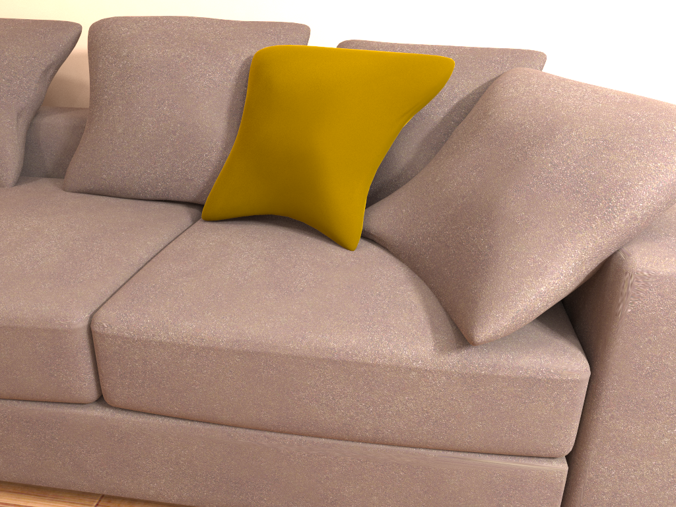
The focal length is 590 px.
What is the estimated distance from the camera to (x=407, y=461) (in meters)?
1.24

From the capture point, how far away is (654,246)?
107 centimetres

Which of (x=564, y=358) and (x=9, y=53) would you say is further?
(x=9, y=53)

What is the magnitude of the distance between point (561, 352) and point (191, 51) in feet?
4.56

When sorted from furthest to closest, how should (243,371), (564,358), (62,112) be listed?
(62,112) → (243,371) → (564,358)

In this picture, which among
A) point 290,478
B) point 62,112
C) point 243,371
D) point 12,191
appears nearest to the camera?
point 243,371

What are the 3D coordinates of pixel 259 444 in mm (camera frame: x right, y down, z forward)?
(-172, 417, 1277)

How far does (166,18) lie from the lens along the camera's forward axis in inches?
76.4

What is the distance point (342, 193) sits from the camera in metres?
1.48

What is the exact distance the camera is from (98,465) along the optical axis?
1.37 metres

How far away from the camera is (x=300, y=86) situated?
1.55 m

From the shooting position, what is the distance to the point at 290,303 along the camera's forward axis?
49.4 inches

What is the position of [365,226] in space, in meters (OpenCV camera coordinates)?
(0.07, -0.07, 1.52)

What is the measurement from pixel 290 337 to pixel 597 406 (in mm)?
611

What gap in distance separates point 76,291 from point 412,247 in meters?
0.77

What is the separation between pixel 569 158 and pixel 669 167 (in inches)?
6.7

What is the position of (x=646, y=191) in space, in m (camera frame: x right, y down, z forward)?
(0.54, -0.11, 1.03)

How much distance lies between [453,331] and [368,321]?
17cm

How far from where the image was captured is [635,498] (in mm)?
1192

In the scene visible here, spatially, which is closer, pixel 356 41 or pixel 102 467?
pixel 102 467

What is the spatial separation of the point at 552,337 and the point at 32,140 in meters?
1.94

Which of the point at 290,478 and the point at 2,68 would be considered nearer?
the point at 290,478

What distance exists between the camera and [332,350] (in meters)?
1.15
